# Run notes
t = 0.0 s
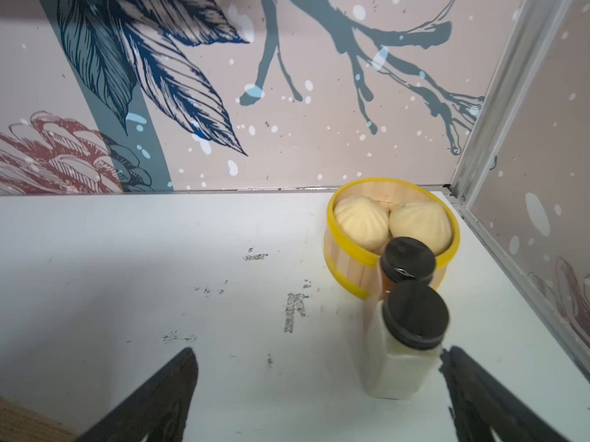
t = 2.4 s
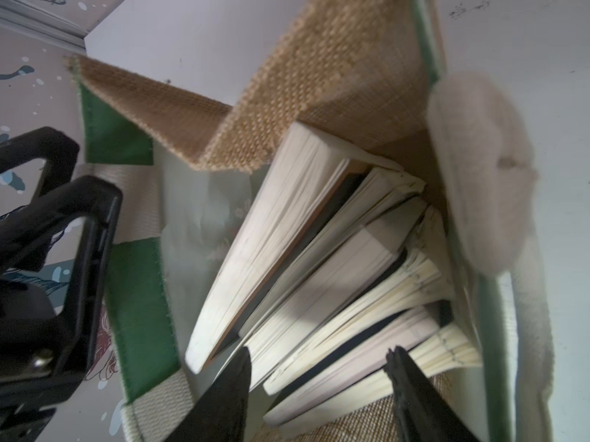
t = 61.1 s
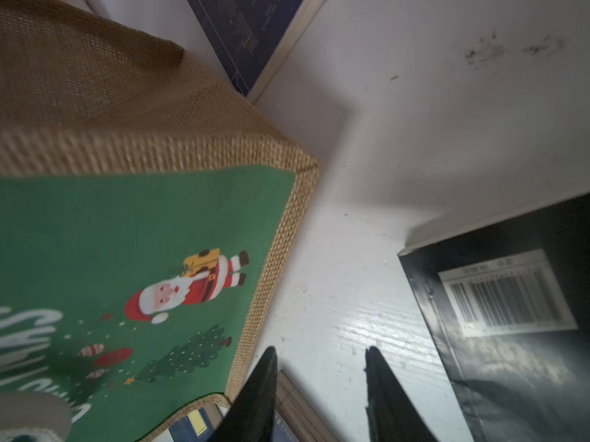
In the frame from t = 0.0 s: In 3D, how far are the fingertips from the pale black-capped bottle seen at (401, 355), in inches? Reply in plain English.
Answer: I estimate 3.8 inches.
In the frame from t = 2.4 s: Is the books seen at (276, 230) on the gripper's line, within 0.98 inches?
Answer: nope
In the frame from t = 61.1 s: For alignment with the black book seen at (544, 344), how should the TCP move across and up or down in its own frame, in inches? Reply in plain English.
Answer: Shift 3.4 inches right and 0.2 inches up.
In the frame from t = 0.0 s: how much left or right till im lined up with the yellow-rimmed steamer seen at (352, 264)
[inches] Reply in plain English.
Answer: Just about 1.3 inches right.
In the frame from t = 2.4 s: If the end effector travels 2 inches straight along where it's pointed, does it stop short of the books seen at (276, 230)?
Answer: nope
